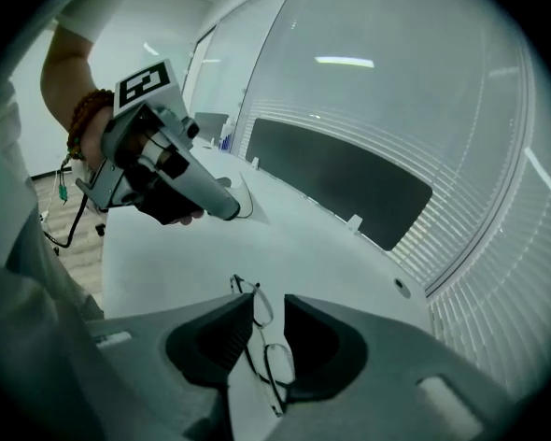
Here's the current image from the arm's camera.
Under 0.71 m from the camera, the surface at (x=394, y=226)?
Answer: Yep
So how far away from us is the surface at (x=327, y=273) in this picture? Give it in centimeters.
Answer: I'd say 27.8 cm.
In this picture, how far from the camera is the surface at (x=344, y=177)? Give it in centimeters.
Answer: Estimated at 45.5 cm.
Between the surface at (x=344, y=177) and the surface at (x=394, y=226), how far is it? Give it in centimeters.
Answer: I'd say 22.9 cm.
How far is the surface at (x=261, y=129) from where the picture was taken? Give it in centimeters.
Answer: Roughly 64.9 cm.
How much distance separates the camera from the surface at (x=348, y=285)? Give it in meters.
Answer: Somewhere near 0.267 m.
